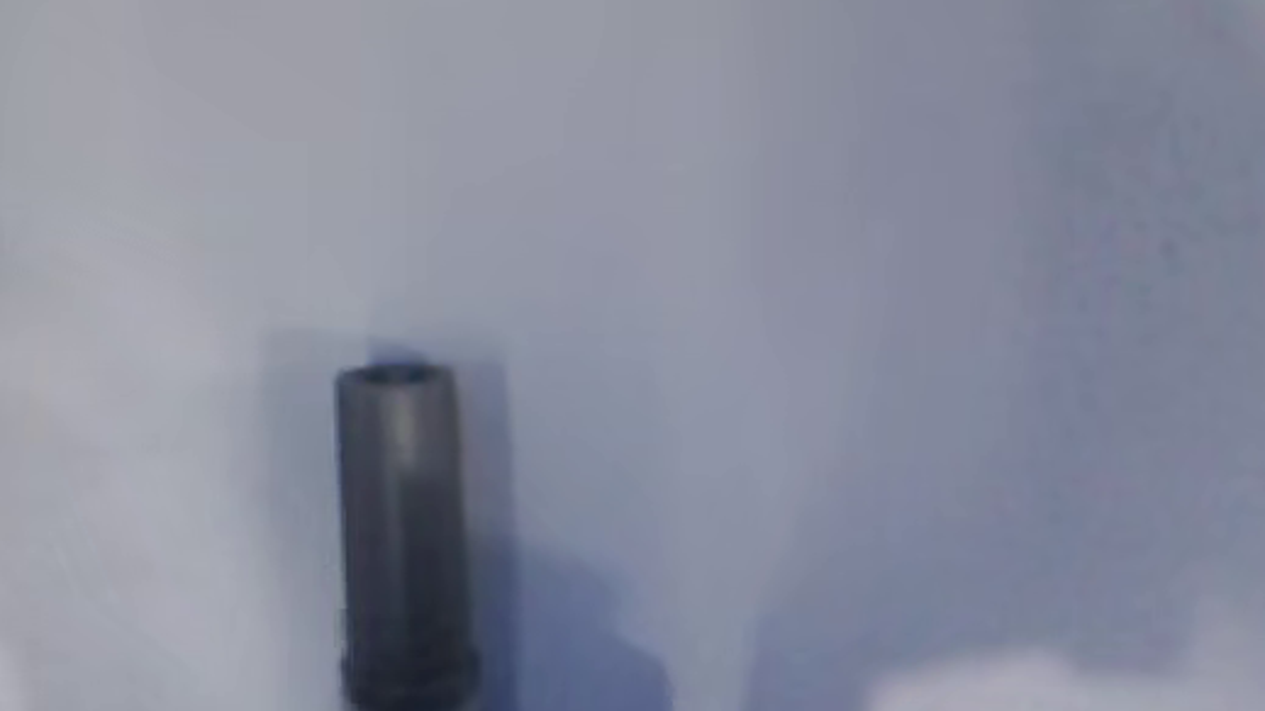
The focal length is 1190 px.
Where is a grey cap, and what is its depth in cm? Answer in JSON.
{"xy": [405, 534], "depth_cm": 11.2}
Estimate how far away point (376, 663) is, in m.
0.12
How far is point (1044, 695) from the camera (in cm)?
12.2
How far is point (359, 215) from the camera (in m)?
0.11
